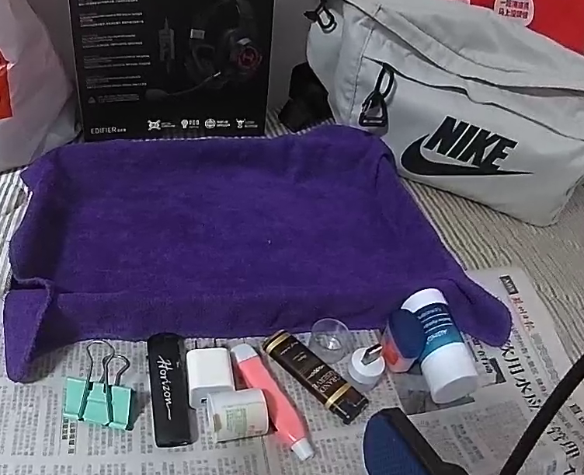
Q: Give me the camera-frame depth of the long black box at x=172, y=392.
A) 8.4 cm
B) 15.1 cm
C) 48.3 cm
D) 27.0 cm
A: D
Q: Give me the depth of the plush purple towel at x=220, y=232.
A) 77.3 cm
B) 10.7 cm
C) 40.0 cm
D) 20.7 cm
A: C
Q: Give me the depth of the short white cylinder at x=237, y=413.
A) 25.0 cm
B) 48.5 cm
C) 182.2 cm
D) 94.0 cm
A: A
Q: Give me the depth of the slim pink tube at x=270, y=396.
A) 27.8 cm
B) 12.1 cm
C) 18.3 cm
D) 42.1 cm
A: A
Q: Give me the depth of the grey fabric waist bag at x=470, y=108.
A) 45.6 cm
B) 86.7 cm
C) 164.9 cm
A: A
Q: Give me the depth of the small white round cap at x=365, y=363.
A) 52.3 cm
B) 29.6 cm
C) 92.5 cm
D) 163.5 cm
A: B
